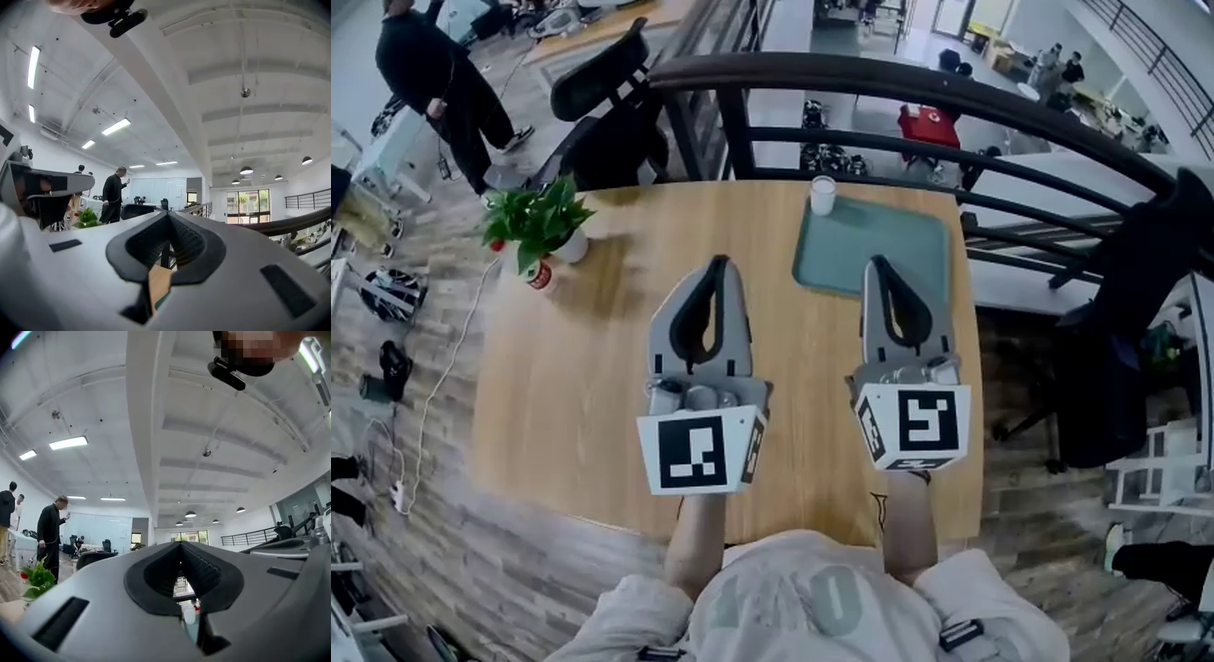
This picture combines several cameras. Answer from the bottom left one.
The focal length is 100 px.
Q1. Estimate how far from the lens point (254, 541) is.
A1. ~459.7 cm

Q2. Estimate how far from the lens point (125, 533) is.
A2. ~517.8 cm

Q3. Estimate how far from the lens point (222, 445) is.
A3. ~271.1 cm

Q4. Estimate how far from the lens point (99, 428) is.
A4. ~221.9 cm

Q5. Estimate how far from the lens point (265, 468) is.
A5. ~337.3 cm

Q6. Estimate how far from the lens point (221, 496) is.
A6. ~605.8 cm

